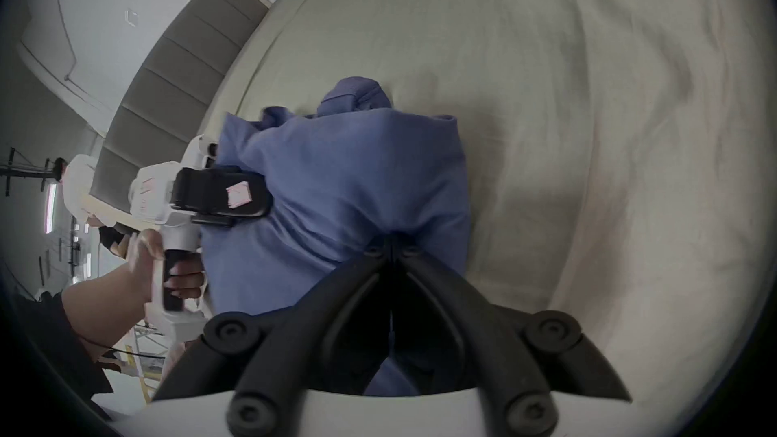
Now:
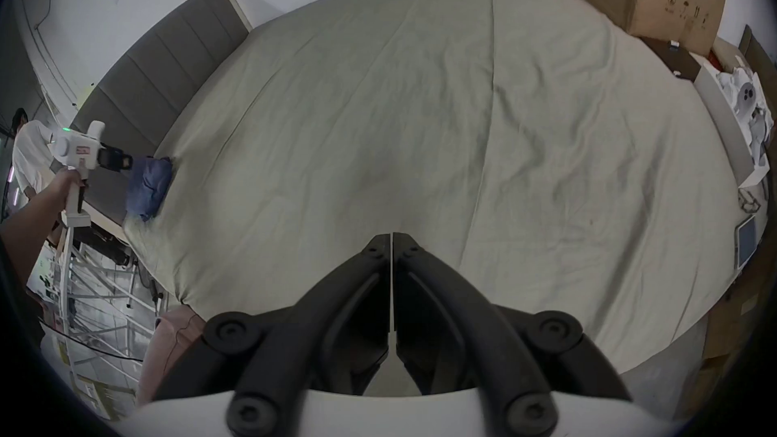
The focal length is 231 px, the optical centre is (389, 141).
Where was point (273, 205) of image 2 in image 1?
hidden
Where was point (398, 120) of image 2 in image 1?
[410, 40]
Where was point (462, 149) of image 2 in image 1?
[535, 69]
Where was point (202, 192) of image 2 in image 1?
hidden
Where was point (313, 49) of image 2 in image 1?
out of view
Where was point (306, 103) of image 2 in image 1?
[299, 55]
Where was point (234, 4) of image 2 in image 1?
out of view
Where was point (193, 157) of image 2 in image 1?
hidden
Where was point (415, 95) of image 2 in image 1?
out of view
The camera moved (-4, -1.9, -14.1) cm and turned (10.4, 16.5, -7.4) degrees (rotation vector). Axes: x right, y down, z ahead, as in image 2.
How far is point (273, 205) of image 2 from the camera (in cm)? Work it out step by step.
Same point in image 1: hidden, so can't triangulate
Estimated depth: about 28.7 cm
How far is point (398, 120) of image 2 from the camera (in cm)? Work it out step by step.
Same point in image 1: (410, 40)
Lens distortion: small
With the camera's turn undone = (410, 40) rotated by (-10.4, -16.5, 7.4) degrees = (353, 85)
Parallax in x = 353 - 398 = -45 px
Pixels from centre = 353 - 389 = -36 px
Depth = (focal length * move right - pixels from centre * move ahead) / parallax = (231 * (-4) - (-36) * (-14.1)) / (-45) = (-924 - 507.6) / (-45) = -1431.6 / (-45) = 31.8 cm
